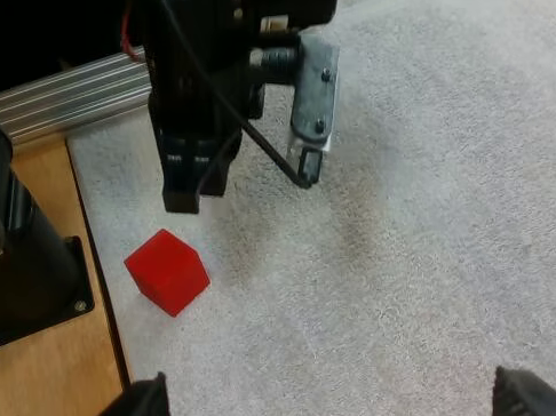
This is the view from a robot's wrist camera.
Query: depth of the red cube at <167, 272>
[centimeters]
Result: 48.6 centimetres
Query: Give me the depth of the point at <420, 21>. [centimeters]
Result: 69.2 centimetres
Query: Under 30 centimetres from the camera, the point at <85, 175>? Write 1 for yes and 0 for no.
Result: 0
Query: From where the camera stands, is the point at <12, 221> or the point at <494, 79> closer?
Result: the point at <12, 221>
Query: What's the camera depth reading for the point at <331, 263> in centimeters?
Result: 51.8 centimetres
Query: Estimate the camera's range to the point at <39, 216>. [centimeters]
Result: 49.2 centimetres
